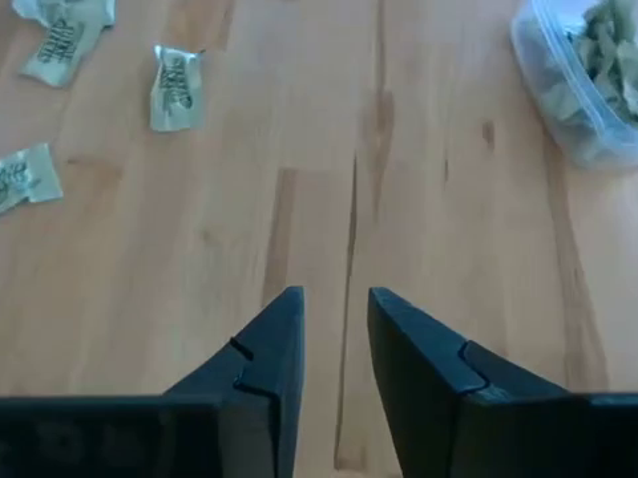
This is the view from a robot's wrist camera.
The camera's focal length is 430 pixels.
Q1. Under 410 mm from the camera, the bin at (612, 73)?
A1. Yes

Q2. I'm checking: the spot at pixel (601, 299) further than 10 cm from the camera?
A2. Yes

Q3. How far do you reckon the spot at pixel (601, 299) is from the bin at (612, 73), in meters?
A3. It comes to 0.133 m.

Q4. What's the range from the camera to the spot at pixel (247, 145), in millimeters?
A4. Estimated at 254 mm.

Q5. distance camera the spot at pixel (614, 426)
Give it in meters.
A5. Maybe 0.037 m.

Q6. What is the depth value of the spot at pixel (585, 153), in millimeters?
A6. I'd estimate 263 mm.

